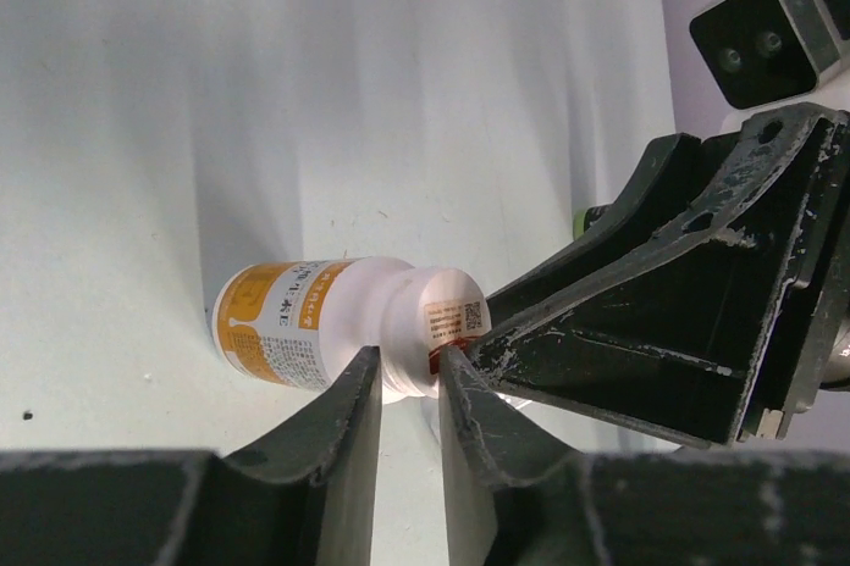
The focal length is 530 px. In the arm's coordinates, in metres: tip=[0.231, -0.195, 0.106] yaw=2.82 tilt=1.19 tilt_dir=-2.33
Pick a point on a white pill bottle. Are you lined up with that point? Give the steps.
White pill bottle: pixel (301, 311)
Spot straight below the gripper: (408, 360)
Error right in the picture: about -0.009 m
Error up in the picture: about 0.016 m
Picture right, in the arm's axes = (cos(yaw), sin(yaw)) = (cos(2.82), sin(2.82)) = (-0.949, 0.316)
Picture up, in the arm's axes = (-sin(yaw), cos(yaw)) = (-0.316, -0.949)
Move = error right * picture right + error up * picture up = -0.009 * (-0.949, 0.316) + 0.016 * (-0.316, -0.949) = (0.003, -0.018) m
New position = tip + move = (0.231, -0.195) + (0.003, -0.018) = (0.234, -0.213) m
Distance to move = sqrt(0.003^2 + (-0.018)^2) = 0.018 m
Lined up (within 0.02 m)? 0.018 < 0.02, so yes
